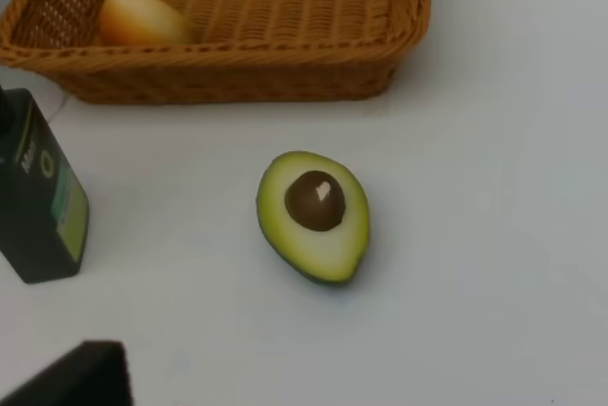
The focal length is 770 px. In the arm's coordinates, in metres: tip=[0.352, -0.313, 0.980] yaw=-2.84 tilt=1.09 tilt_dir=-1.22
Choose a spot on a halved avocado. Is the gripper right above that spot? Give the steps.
Halved avocado: pixel (314, 211)
Spot straight below the gripper: below the image
Gap right in the image ≈ -0.073 m
Gap up in the image ≈ 0.214 m
Image right, in the arm's axes = (cos(yaw), sin(yaw)) = (cos(-2.84), sin(-2.84)) = (-0.955, -0.297)
Image up, in the arm's axes = (-sin(yaw), cos(yaw)) = (0.297, -0.955)
Move = gap right · image right + gap up · image up = -0.073 · (-0.955, -0.297) + 0.214 · (0.297, -0.955) = (0.133, -0.183) m
Goal = tip + move = (0.352, -0.313) + (0.133, -0.183) = (0.485, -0.496) m
Length of the move = √(0.133² + (-0.183)²) = 0.226 m
Lined up (within 0.02 m)? 0.226 ≥ 0.02, so no
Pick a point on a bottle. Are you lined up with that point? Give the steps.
Bottle: pixel (38, 202)
Spot straight below the gripper: below the image
Gap right in the image ≈ -0.218 m
Gap up in the image ≈ 0.209 m
Image right, in the arm's axes = (cos(yaw), sin(yaw)) = (cos(-2.84), sin(-2.84)) = (-0.955, -0.297)
Image up, in the arm's axes = (-sin(yaw), cos(yaw)) = (0.297, -0.955)
Move = gap right · image right + gap up · image up = -0.218 · (-0.955, -0.297) + 0.209 · (0.297, -0.955) = (0.270, -0.135) m
Goal = tip + move = (0.352, -0.313) + (0.270, -0.135) = (0.622, -0.448) m
Length of the move = √(0.270² + (-0.135)²) = 0.302 m
Lined up (within 0.02 m)? 0.302 ≥ 0.02, so no
